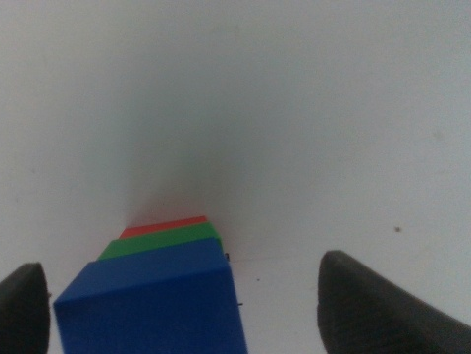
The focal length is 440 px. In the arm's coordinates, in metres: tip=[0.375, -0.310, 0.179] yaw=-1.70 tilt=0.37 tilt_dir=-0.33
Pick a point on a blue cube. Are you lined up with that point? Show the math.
Blue cube: pixel (149, 305)
Going straight down, the gripper lands at: (165, 232)
Gap right in the image ~ -0.010 m
Gap up in the image ~ -0.015 m
Image right, in the arm's axes = (cos(yaw), sin(yaw)) = (cos(-1.70), sin(-1.70)) = (-0.129, -0.992)
Image up, in the arm's axes = (-sin(yaw), cos(yaw)) = (0.992, -0.129)
Move = gap right * image right + gap up * image up = -0.010 * (-0.129, -0.992) + (-0.015) * (0.992, -0.129) = (-0.014, 0.012) m
New position = tip + move = (0.375, -0.310) + (-0.014, 0.012) = (0.361, -0.298) m
Length of the move = sqrt((-0.014)**2 + 0.012**2) = 0.018 m
Lined up (within 0.02 m)? 0.018 < 0.02, so yes
